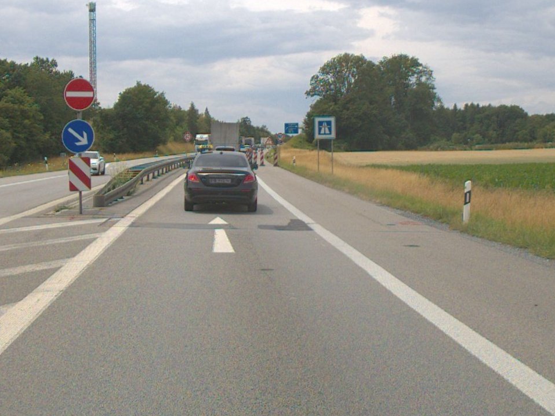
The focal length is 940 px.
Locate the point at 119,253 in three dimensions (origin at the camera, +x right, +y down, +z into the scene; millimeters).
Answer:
(-2339, 642, 13773)

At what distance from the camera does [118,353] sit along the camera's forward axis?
7.08 metres

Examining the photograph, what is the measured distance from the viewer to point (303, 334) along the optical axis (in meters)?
8.09

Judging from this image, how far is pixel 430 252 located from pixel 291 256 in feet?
7.92

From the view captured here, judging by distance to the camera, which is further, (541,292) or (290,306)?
(541,292)

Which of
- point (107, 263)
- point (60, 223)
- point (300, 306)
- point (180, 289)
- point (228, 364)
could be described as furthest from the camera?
point (60, 223)

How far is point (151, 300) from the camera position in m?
9.59

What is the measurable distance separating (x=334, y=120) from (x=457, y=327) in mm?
48343

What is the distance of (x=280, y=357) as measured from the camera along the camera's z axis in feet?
23.3

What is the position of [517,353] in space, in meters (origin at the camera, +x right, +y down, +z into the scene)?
(1.86, 1.07, 7.46)

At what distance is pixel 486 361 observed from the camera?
23.4 feet

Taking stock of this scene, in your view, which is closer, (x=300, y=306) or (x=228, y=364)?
(x=228, y=364)

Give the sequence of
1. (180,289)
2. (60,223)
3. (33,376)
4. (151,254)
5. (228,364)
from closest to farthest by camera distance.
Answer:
1. (33,376)
2. (228,364)
3. (180,289)
4. (151,254)
5. (60,223)

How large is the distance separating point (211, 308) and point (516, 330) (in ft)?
9.38

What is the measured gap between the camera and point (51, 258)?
42.8ft

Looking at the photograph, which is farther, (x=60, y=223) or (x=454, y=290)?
(x=60, y=223)

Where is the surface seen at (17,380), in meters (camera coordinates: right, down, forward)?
(-1.71, 1.09, 6.17)

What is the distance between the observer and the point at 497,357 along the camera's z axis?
7.32m

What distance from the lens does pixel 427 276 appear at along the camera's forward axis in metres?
12.0

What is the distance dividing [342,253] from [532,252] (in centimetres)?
325

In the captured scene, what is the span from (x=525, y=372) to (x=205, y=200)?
50.6 feet

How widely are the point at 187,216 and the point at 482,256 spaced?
874 cm

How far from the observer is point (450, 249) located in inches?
608
